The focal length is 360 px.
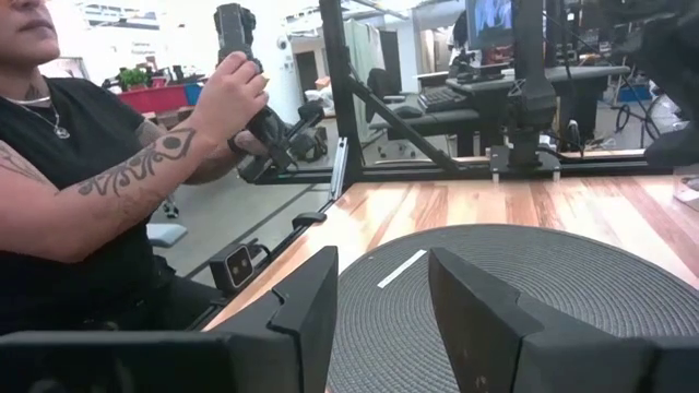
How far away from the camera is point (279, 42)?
4.746m

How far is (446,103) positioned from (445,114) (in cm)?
6.1

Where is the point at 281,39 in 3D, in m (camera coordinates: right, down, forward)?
(-0.950, -2.123, 4.743)

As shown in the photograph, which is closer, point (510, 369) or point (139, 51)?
point (510, 369)

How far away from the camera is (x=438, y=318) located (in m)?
0.096

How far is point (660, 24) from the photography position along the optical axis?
0.398 metres

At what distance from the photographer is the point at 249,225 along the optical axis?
2.966 m

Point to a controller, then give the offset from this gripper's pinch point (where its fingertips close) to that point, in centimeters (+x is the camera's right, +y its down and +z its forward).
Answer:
[233, 37], offset (-16.9, -23.2, 36.1)

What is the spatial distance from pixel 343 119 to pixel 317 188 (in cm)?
17.7

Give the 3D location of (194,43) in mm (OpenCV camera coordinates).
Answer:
(-1889, -1867, 4245)

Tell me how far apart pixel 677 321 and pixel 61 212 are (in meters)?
0.651

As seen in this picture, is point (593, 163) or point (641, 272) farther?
point (593, 163)

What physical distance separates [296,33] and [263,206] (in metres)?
2.659

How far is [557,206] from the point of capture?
570mm

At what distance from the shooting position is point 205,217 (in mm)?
3308

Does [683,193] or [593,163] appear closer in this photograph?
[683,193]

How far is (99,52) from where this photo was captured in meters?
3.888

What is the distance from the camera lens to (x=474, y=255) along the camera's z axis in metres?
0.458
